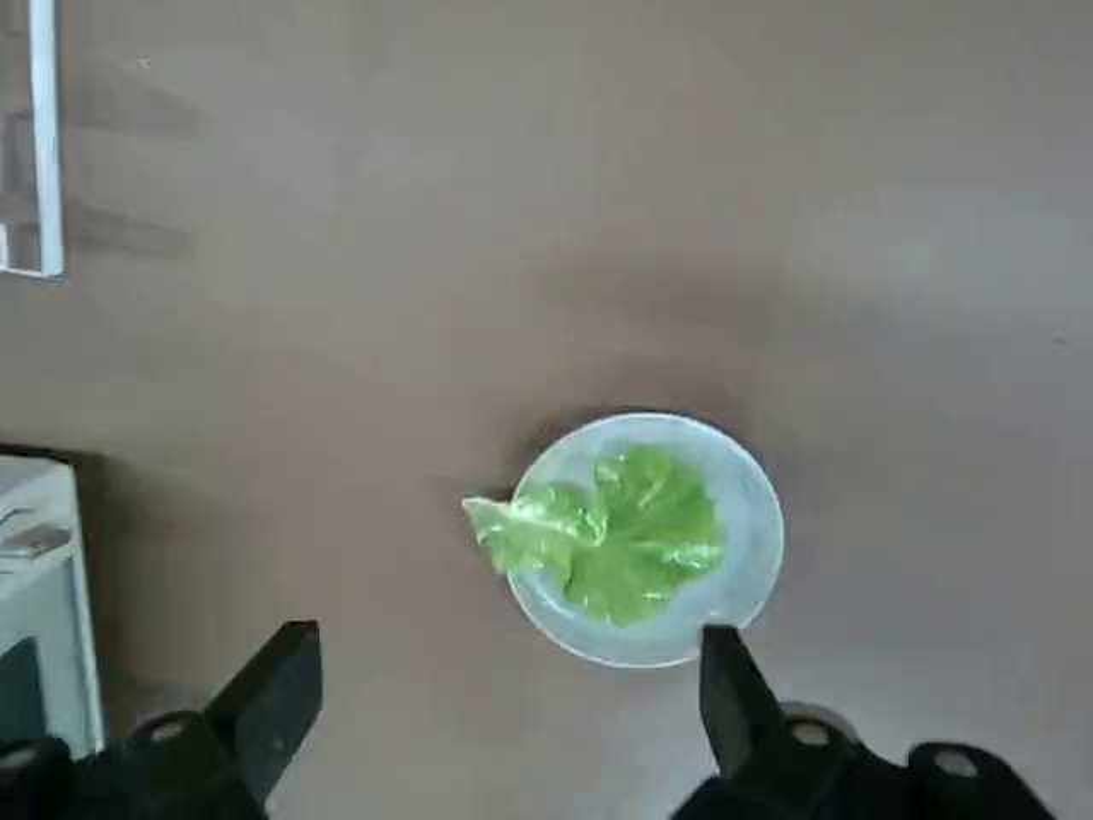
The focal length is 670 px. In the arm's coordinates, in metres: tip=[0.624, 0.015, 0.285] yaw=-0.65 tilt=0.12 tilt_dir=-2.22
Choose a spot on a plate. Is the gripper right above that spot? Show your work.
Plate: pixel (747, 532)
Going straight down, the gripper lands at: (543, 390)
Gap right in the picture: about 0.135 m
Gap up in the picture: about -0.096 m
Picture right, in the arm's axes = (cos(yaw), sin(yaw)) = (cos(-0.65), sin(-0.65)) = (0.796, -0.605)
Picture up, in the arm's axes = (-sin(yaw), cos(yaw)) = (0.605, 0.796)
Move = gap right * picture right + gap up * picture up = 0.135 * (0.796, -0.605) + (-0.096) * (0.605, 0.796) = (0.049, -0.158) m
Goal = tip + move = (0.624, 0.015) + (0.049, -0.158) = (0.673, -0.143) m
Distance to move = sqrt(0.049^2 + (-0.158)^2) = 0.165 m
Lined up (within 0.02 m)? 0.165 >= 0.02, so no
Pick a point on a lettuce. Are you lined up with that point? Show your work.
Lettuce: pixel (603, 528)
Going straight down, the gripper lands at: (543, 390)
Gap right in the picture: about 0.039 m
Gap up in the picture: about -0.093 m
Picture right, in the arm's axes = (cos(yaw), sin(yaw)) = (cos(-0.65), sin(-0.65)) = (0.796, -0.605)
Picture up, in the arm's axes = (-sin(yaw), cos(yaw)) = (0.605, 0.796)
Move = gap right * picture right + gap up * picture up = 0.039 * (0.796, -0.605) + (-0.093) * (0.605, 0.796) = (-0.025, -0.098) m
Goal = tip + move = (0.624, 0.015) + (-0.025, -0.098) = (0.599, -0.083) m
Distance to move = sqrt((-0.025)^2 + (-0.098)^2) = 0.101 m
Lined up (within 0.02 m)? 0.101 >= 0.02, so no
